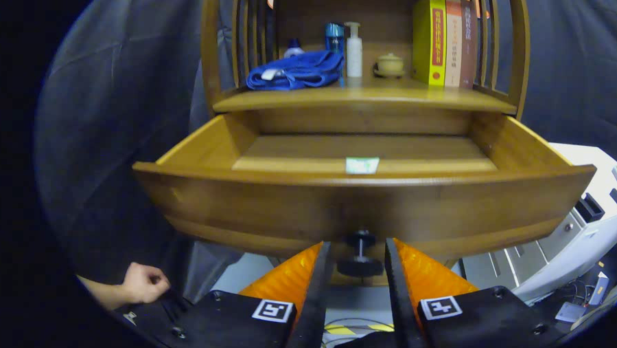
**Question:** Determine the additional camera distance of the white pump bottle at <354, 51> over point <440, 19>.
**Answer:** 20.5 cm

**Question:** Determine the additional camera distance of point <322, 142> over the desk at <363, 100>.
**Answer:** 16.5 cm

**Question:** Determine the additional camera distance of the small lidded pot at <390, 64> over the blue cloth at <295, 71>.
**Answer:** 8.3 cm

**Question:** i need the depth for point <517, 49>
**Answer:** 19.1 cm

